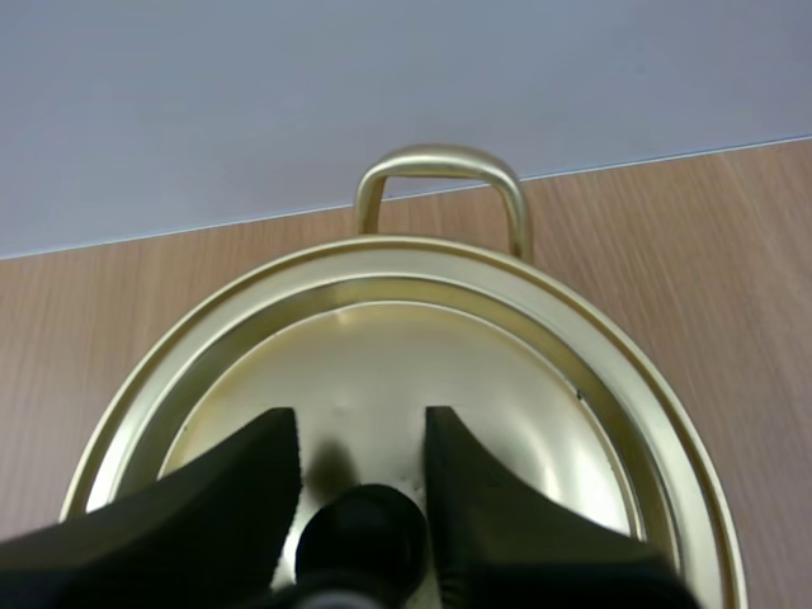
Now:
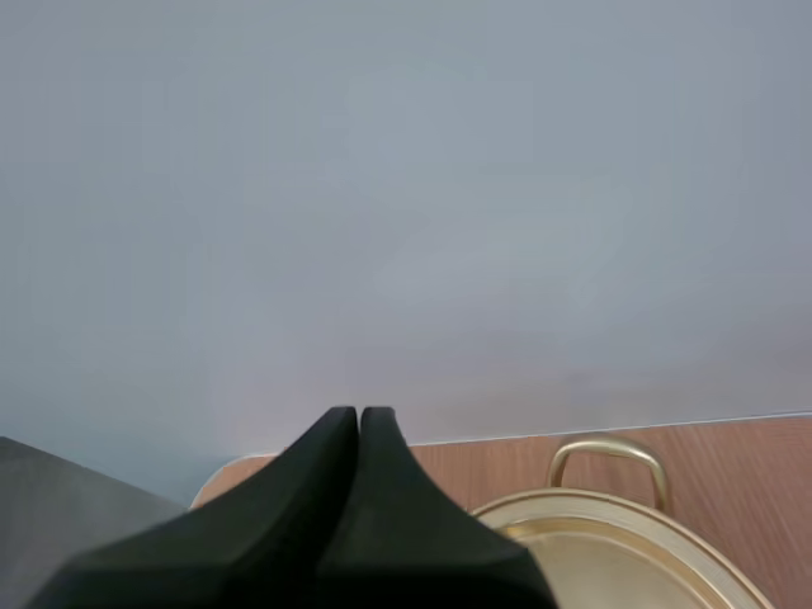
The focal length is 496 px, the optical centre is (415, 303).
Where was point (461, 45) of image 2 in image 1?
out of view
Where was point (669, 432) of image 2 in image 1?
[545, 185]
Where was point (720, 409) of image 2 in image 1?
[610, 148]
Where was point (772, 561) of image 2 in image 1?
[649, 326]
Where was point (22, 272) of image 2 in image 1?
out of view
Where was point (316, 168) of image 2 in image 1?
out of view
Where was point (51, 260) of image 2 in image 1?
out of view
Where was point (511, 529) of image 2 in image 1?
[300, 305]
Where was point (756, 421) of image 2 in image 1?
[652, 166]
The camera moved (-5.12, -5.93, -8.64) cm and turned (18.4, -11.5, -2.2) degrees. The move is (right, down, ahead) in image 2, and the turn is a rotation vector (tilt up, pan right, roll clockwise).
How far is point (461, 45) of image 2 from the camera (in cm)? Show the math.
In image 1: out of view, so can't triangulate
Estimated depth: about 12.7 cm
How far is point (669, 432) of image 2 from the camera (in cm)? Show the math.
In image 1: (545, 185)
Lens distortion: small
Without the rotation = (545, 185) rotated by (-18.4, 11.5, 2.2) degrees = (657, 352)
Disparity in y = 352 - 432 = -80 px
Pixels from centre = 352 - 303 = 49 px
Depth = (focal length * move down - pixels from centre * move ahead) / disparity = (496 * (-5.93) - 49 * (-8.64)) / (-80) = (-2941.28 - (-423.36)) / (-80) = -2517.92 / (-80) = 31.5 cm
